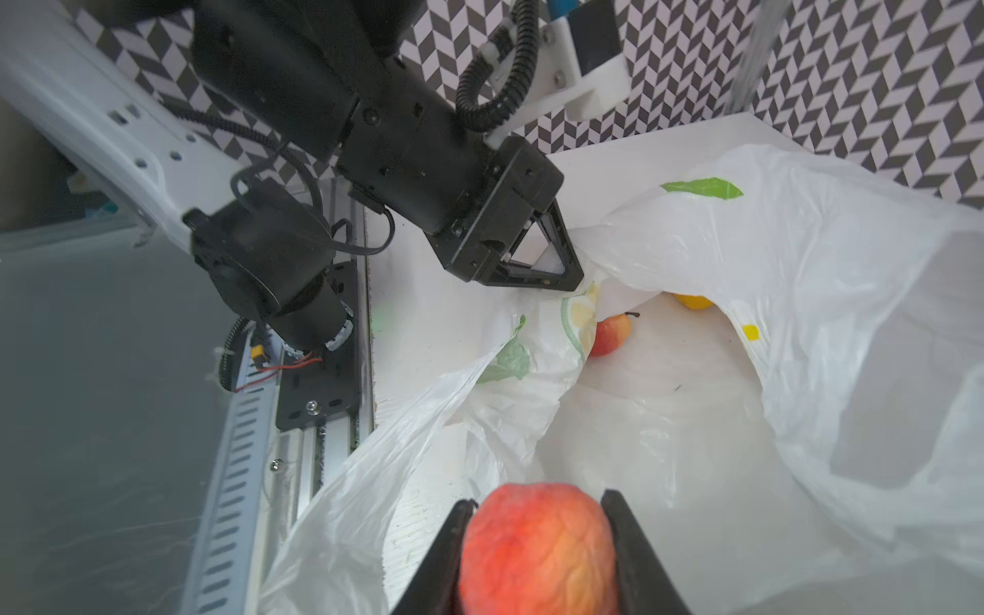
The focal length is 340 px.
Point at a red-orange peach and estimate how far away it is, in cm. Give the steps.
Position in the image: (538, 552)
Edges: (463, 549), (613, 549)
Size in pixels = 613 - 463 = 150 px
Physical size ≈ 3.1 cm
Distance from the camera = focal length · physical size / size in pixels = 340 · 3.1 / 150 = 7.0 cm
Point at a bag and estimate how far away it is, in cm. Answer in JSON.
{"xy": [712, 430], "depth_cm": 29.5}
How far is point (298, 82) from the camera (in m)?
0.147
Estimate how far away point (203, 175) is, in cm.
24.0
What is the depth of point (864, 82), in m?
0.490
